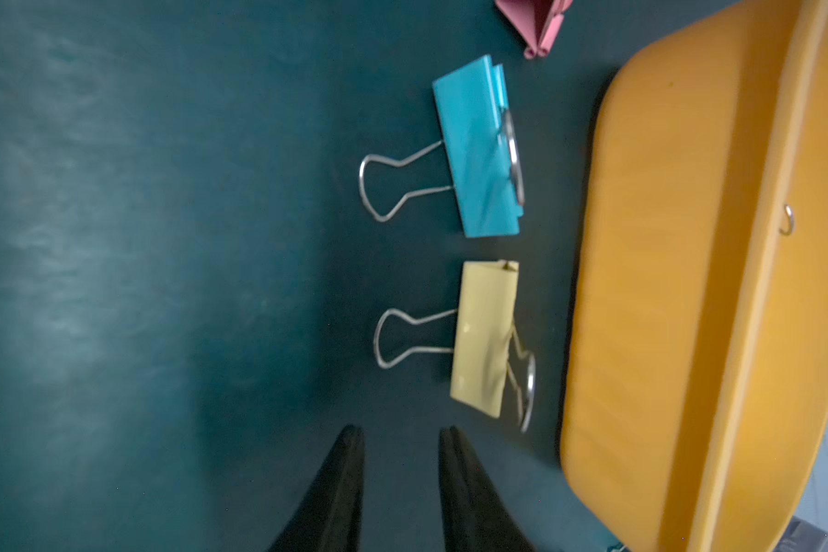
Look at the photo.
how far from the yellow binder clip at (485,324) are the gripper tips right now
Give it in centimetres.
approx. 5.0 cm
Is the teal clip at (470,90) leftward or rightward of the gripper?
right
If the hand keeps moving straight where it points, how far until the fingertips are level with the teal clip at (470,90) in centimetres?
approx. 4.8 cm
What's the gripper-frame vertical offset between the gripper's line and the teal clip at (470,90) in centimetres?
up: 9.1 cm
